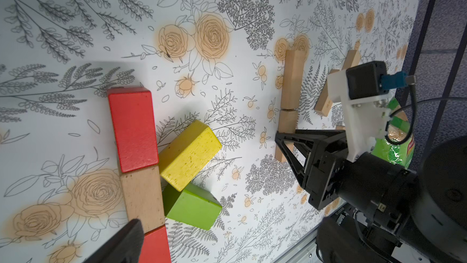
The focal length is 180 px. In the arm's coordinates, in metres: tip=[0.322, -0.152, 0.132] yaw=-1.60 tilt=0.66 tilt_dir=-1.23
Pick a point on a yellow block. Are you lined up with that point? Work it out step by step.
Yellow block: pixel (190, 151)
Spot straight below the gripper: (172, 165)
Error right in the image: about 0.017 m
Error up in the image: about 0.008 m
Image right, in the arm's axes = (cos(yaw), sin(yaw)) = (cos(-1.60), sin(-1.60)) = (-0.029, -1.000)
Image up, in the arm's axes = (-sin(yaw), cos(yaw)) = (1.000, -0.029)
Move = error right * image right + error up * image up = 0.017 * (-0.029, -1.000) + 0.008 * (1.000, -0.029) = (0.008, -0.017) m
Target = tip + move = (0.322, -0.152) + (0.008, -0.017) = (0.330, -0.169) m
Length of the move = sqrt(0.008^2 + (-0.017)^2) = 0.019 m
Lined up (within 0.02 m)? 0.019 < 0.02, so yes
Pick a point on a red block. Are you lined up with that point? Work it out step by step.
Red block: pixel (129, 100)
Spot straight below the gripper: (172, 165)
Error right in the image: about -0.028 m
Error up in the image: about 0.056 m
Image right, in the arm's axes = (cos(yaw), sin(yaw)) = (cos(-1.60), sin(-1.60)) = (-0.029, -1.000)
Image up, in the arm's axes = (-sin(yaw), cos(yaw)) = (1.000, -0.029)
Move = error right * image right + error up * image up = -0.028 * (-0.029, -1.000) + 0.056 * (1.000, -0.029) = (0.057, 0.026) m
Target = tip + move = (0.322, -0.152) + (0.057, 0.026) = (0.379, -0.126) m
Length of the move = sqrt(0.057^2 + 0.026^2) = 0.063 m
Lined up (within 0.02 m)? 0.063 >= 0.02, so no
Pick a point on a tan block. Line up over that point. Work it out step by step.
Tan block: pixel (142, 180)
Spot straight below the gripper: (172, 165)
Error right in the image: about -0.026 m
Error up in the image: about -0.006 m
Image right, in the arm's axes = (cos(yaw), sin(yaw)) = (cos(-1.60), sin(-1.60)) = (-0.029, -1.000)
Image up, in the arm's axes = (-sin(yaw), cos(yaw)) = (1.000, -0.029)
Move = error right * image right + error up * image up = -0.026 * (-0.029, -1.000) + (-0.006) * (1.000, -0.029) = (-0.005, 0.026) m
Target = tip + move = (0.322, -0.152) + (-0.005, 0.026) = (0.317, -0.126) m
Length of the move = sqrt((-0.005)^2 + 0.026^2) = 0.026 m
Lined up before moving (within 0.02 m)? 0.026 >= 0.02, so no
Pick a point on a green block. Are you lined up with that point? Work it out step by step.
Green block: pixel (192, 206)
Spot straight below the gripper: (172, 165)
Error right in the image: about 0.017 m
Error up in the image: about -0.049 m
Image right, in the arm's axes = (cos(yaw), sin(yaw)) = (cos(-1.60), sin(-1.60)) = (-0.029, -1.000)
Image up, in the arm's axes = (-sin(yaw), cos(yaw)) = (1.000, -0.029)
Move = error right * image right + error up * image up = 0.017 * (-0.029, -1.000) + (-0.049) * (1.000, -0.029) = (-0.049, -0.016) m
Target = tip + move = (0.322, -0.152) + (-0.049, -0.016) = (0.273, -0.168) m
Length of the move = sqrt((-0.049)^2 + (-0.016)^2) = 0.052 m
Lined up (within 0.02 m)? 0.052 >= 0.02, so no
